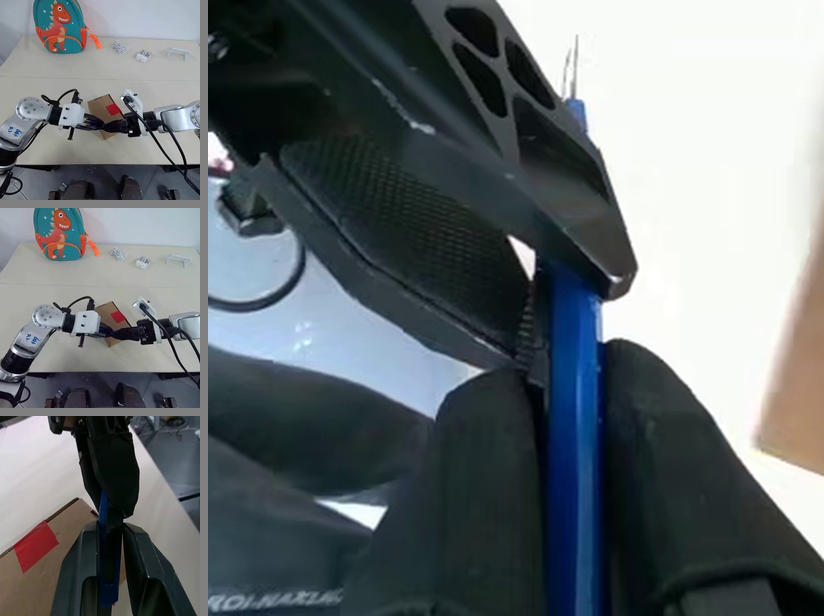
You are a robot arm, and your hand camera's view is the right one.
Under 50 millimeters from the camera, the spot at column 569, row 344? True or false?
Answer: False
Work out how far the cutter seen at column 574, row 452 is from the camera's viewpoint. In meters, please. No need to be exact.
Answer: 0.08
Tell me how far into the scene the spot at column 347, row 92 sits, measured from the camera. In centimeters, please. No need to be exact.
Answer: 10
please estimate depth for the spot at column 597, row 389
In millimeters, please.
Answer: 83
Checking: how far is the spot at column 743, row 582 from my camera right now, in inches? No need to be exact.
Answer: 2
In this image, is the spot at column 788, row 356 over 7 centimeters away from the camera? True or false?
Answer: True
